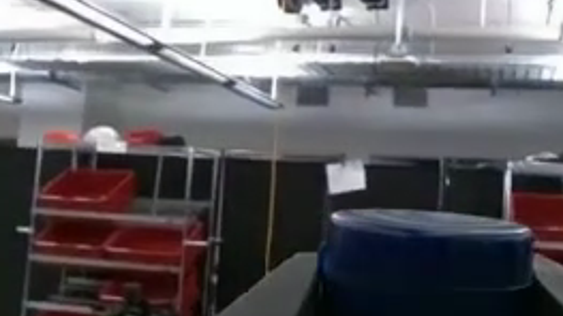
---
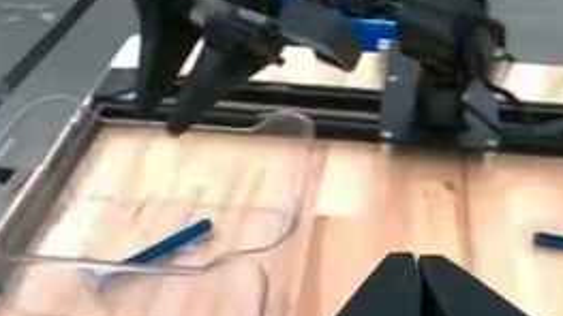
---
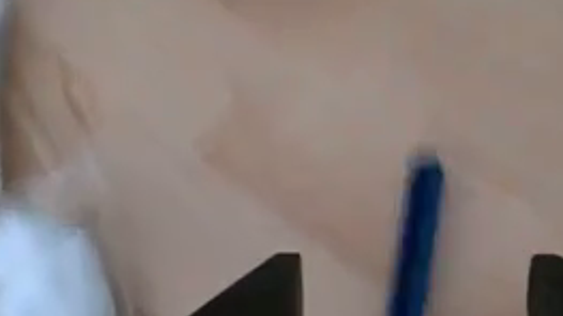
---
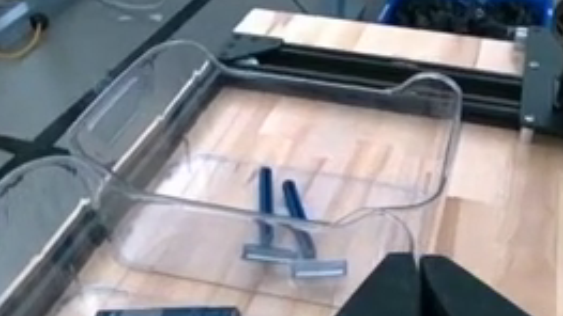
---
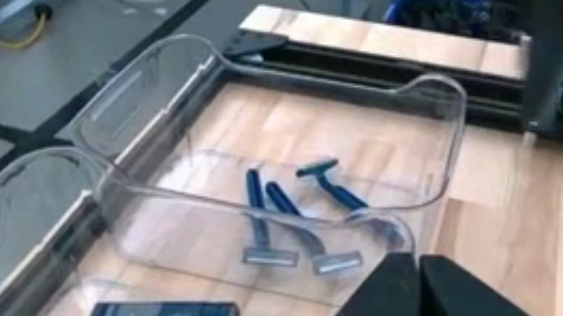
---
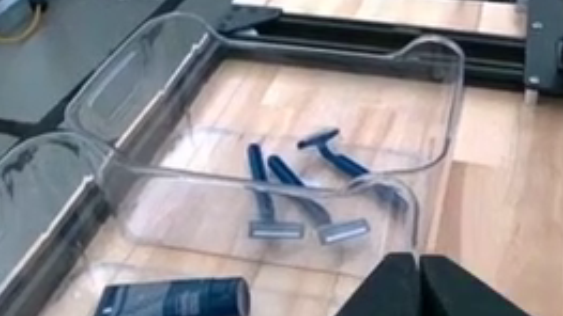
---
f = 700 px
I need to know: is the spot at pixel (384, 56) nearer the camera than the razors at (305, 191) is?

no

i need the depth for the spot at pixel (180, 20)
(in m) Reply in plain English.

0.62 m.

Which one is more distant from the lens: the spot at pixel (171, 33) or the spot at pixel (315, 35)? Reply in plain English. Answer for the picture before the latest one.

The spot at pixel (171, 33), it's more distant.

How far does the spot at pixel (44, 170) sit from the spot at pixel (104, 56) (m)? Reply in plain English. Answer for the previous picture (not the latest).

Best guess: 2.13 m.

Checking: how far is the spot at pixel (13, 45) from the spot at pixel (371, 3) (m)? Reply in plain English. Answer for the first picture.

My estimate is 2.76 m.

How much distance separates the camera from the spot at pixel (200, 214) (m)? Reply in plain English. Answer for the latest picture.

About 0.50 m.

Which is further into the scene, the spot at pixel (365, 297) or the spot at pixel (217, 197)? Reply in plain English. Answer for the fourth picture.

The more distant is the spot at pixel (217, 197).

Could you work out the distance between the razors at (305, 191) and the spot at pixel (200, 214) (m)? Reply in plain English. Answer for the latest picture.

I'd say 0.09 m.

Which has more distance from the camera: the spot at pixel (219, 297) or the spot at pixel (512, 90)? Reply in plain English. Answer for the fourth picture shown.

Farther: the spot at pixel (512, 90)

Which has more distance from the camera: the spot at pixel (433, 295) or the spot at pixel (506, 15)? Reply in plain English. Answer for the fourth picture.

The farther one is the spot at pixel (506, 15).

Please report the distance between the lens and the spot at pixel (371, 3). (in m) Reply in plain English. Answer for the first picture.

Maybe 4.22 m.

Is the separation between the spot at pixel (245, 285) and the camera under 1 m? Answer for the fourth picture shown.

yes

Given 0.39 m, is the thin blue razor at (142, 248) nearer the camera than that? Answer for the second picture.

no

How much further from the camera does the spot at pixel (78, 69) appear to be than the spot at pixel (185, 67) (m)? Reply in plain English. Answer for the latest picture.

Approximately 1.71 m.

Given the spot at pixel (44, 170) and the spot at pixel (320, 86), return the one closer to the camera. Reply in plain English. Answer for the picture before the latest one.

The spot at pixel (44, 170) is closest.

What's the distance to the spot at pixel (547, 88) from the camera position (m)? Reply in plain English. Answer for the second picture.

It's about 0.79 m away.

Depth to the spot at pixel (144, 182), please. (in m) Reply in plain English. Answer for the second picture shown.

About 0.70 m from the camera.

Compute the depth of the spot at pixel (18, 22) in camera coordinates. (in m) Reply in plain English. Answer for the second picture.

I'd estimate 2.73 m.

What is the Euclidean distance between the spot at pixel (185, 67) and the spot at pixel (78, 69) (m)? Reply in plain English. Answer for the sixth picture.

Close to 1.82 m.

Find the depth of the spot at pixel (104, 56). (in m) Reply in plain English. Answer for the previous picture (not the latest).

The depth is 2.51 m.

